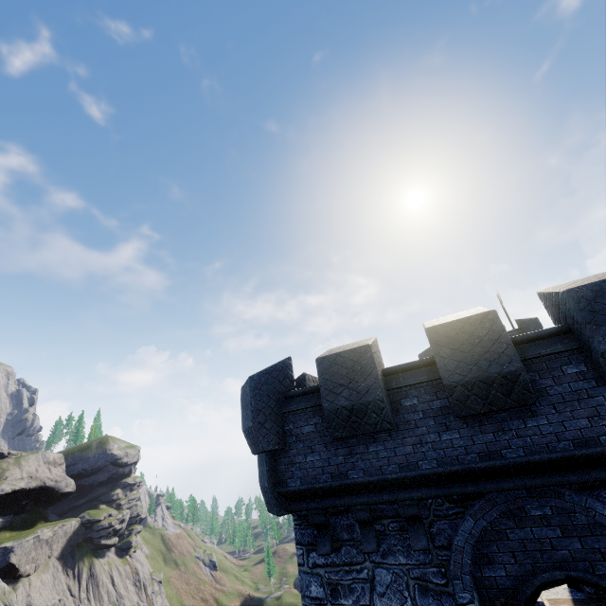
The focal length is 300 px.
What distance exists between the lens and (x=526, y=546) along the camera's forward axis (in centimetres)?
604

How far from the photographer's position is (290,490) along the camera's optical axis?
6.84 meters

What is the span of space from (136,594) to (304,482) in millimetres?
90487

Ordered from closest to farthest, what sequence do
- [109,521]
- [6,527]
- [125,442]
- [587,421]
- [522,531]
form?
[587,421] < [522,531] < [6,527] < [109,521] < [125,442]

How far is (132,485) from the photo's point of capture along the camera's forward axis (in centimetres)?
7688

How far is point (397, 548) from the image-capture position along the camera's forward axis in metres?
6.08

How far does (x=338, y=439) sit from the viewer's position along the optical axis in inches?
269

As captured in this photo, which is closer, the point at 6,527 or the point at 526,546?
the point at 526,546

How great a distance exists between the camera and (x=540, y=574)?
19.0 feet

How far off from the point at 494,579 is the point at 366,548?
2.61 metres

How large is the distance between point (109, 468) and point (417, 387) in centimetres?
8810

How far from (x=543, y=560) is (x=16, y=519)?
3214 inches

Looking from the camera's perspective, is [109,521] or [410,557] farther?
[109,521]

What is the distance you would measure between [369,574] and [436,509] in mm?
1885

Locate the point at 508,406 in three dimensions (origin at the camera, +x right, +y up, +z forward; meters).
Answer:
(3.74, -1.88, 5.51)

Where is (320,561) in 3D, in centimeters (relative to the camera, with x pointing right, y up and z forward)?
(38, -561, 656)

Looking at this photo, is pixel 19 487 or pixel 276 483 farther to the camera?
pixel 19 487

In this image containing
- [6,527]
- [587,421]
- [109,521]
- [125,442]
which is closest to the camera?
[587,421]

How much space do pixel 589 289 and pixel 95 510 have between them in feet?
297

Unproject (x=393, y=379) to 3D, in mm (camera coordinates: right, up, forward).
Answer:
(2030, -1711, 6801)

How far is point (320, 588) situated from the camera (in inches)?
252

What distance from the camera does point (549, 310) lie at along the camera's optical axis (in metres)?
6.45

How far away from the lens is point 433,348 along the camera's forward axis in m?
6.19
